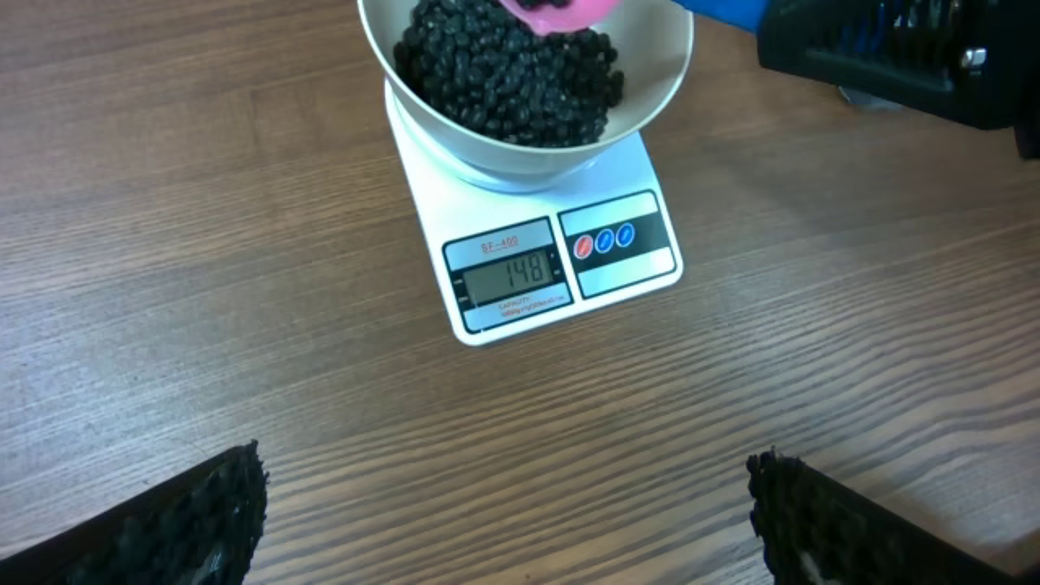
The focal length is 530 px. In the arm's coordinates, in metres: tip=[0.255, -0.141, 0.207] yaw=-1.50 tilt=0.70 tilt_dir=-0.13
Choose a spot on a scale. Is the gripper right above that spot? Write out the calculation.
Scale: pixel (554, 246)
Going straight down, the gripper lands at: (458, 435)
Gap right in the picture ≈ 0.053 m
Gap up in the picture ≈ 0.111 m
Picture right, in the arm's axes = (cos(yaw), sin(yaw)) = (cos(-1.50), sin(-1.50)) = (0.071, -0.997)
Picture up, in the arm's axes = (-sin(yaw), cos(yaw)) = (0.997, 0.071)
Move = gap right × picture right + gap up × picture up = 0.053 × (0.071, -0.997) + 0.111 × (0.997, 0.071) = (0.114, -0.045) m
Goal = tip + move = (0.255, -0.141) + (0.114, -0.045) = (0.369, -0.186) m
Length of the move = √(0.114² + (-0.045)²) = 0.123 m
Lined up (within 0.02 m)? 0.123 ≥ 0.02, so no
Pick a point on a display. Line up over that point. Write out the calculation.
Display: pixel (522, 273)
Going straight down, the gripper lands at: (458, 435)
Gap right in the picture ≈ 0.034 m
Gap up in the picture ≈ 0.094 m
Picture right, in the arm's axes = (cos(yaw), sin(yaw)) = (cos(-1.50), sin(-1.50)) = (0.071, -0.997)
Picture up, in the arm's axes = (-sin(yaw), cos(yaw)) = (0.997, 0.071)
Move = gap right × picture right + gap up × picture up = 0.034 × (0.071, -0.997) + 0.094 × (0.997, 0.071) = (0.096, -0.027) m
Goal = tip + move = (0.255, -0.141) + (0.096, -0.027) = (0.351, -0.168) m
Length of the move = √(0.096² + (-0.027)²) = 0.100 m
Lined up before moving (within 0.02 m)? 0.100 ≥ 0.02, so no
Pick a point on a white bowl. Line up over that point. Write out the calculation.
White bowl: pixel (647, 26)
Going straight down, the gripper lands at: (458, 435)
Gap right in the picture ≈ 0.096 m
Gap up in the picture ≈ 0.228 m
Picture right, in the arm's axes = (cos(yaw), sin(yaw)) = (cos(-1.50), sin(-1.50)) = (0.071, -0.997)
Picture up, in the arm's axes = (-sin(yaw), cos(yaw)) = (0.997, 0.071)
Move = gap right × picture right + gap up × picture up = 0.096 × (0.071, -0.997) + 0.228 × (0.997, 0.071) = (0.234, -0.080) m
Goal = tip + move = (0.255, -0.141) + (0.234, -0.080) = (0.489, -0.221) m
Length of the move = √(0.234² + (-0.080)²) = 0.247 m
Lined up before moving (within 0.02 m)? 0.247 ≥ 0.02, so no
